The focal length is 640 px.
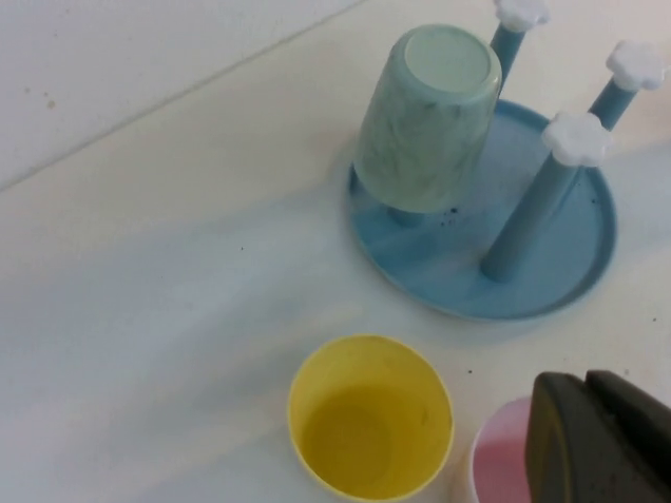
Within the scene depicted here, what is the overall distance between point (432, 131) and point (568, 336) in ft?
0.580

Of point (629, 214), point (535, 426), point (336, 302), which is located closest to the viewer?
point (535, 426)

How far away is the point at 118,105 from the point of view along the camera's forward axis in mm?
442

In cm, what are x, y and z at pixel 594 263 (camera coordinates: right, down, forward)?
(18.6, 0.8, 46.2)

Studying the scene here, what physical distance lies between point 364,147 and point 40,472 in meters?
0.275

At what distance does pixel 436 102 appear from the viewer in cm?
35.0

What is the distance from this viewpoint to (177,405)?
1.274 ft

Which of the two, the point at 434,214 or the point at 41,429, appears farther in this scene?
the point at 434,214

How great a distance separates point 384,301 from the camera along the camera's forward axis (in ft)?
1.431

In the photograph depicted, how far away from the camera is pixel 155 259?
1.425 ft

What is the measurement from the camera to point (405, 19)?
1.895 ft

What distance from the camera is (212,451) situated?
37.7cm

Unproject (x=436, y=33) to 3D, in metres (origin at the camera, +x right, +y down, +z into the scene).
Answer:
(0.057, -0.124, 0.365)

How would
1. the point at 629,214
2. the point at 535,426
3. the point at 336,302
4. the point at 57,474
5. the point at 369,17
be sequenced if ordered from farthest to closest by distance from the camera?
1. the point at 369,17
2. the point at 629,214
3. the point at 336,302
4. the point at 57,474
5. the point at 535,426

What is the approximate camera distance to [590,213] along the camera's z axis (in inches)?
18.98

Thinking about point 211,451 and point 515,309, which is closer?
point 211,451

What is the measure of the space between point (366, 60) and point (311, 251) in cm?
19.5

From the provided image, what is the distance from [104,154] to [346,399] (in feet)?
0.834

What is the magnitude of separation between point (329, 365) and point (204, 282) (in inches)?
5.39

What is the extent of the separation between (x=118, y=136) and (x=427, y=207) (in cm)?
23.2

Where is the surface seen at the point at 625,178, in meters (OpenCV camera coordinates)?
(0.228, -0.057, 0.509)

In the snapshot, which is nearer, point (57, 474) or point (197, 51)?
point (57, 474)

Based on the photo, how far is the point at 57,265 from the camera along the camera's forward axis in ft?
1.398
